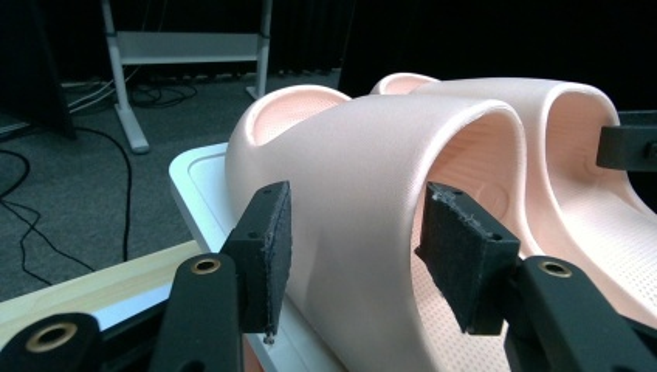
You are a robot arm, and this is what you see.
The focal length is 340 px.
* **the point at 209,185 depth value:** 177 mm
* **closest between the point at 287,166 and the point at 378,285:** the point at 378,285
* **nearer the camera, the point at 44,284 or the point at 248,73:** the point at 44,284
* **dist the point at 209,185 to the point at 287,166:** 65 mm
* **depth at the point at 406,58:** 1420 mm
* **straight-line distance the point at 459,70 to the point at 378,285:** 1361 mm
